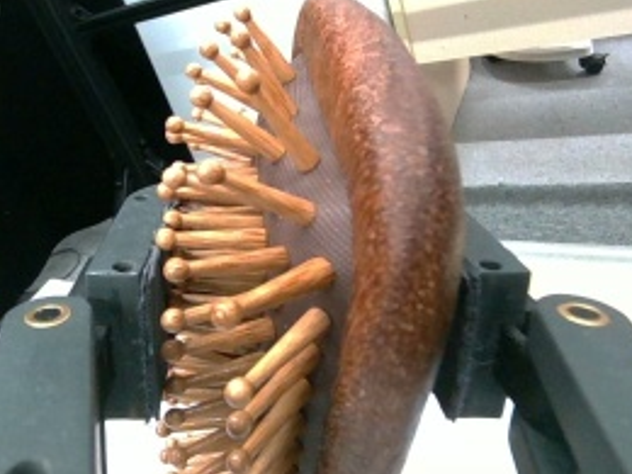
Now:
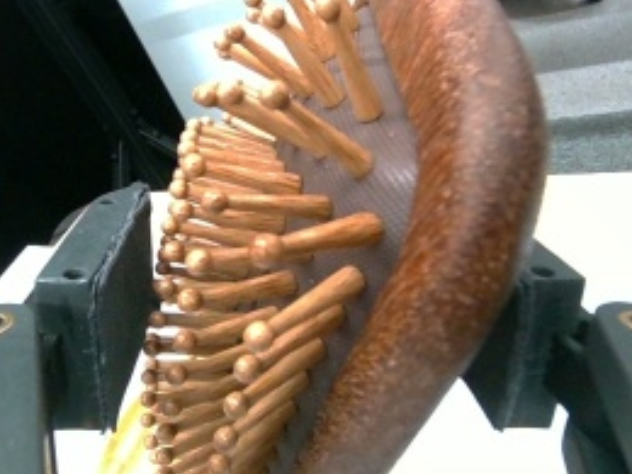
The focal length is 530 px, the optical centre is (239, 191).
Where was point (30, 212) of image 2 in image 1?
[32, 232]
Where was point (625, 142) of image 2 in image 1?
[619, 213]
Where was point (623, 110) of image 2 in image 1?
[618, 182]
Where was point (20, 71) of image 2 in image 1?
[35, 93]
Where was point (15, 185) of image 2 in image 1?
[18, 205]
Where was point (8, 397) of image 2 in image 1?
on the gripper
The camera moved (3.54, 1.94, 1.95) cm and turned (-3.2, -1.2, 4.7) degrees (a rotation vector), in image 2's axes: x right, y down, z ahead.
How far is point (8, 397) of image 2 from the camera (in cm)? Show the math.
In image 1: it moves with the camera, so can't triangulate
Estimated depth: about 6.1 cm
